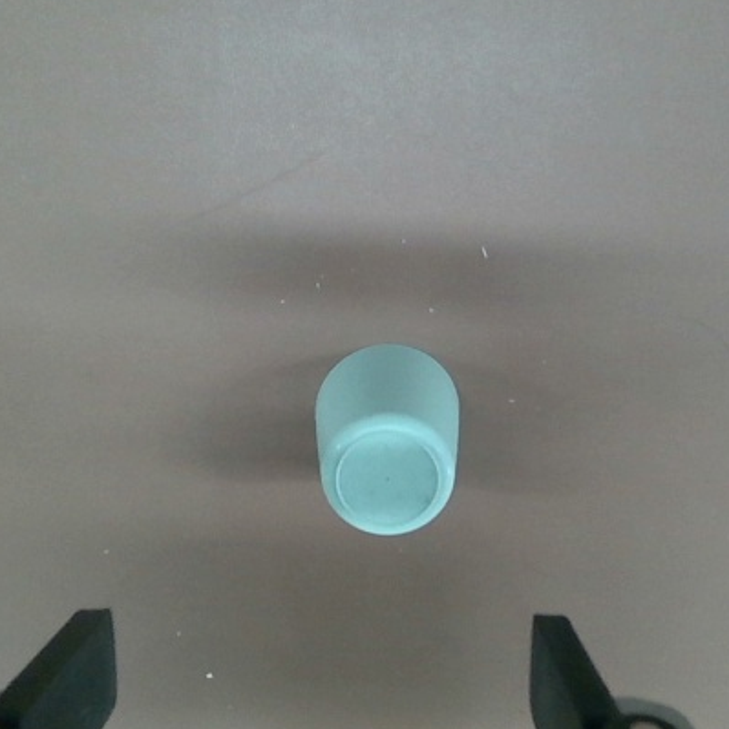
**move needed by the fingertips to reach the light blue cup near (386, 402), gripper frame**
1.6 centimetres to the right / 3.0 centimetres up / 14.7 centimetres forward

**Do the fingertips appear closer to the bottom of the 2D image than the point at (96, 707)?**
no

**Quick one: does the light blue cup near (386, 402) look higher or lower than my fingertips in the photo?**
higher

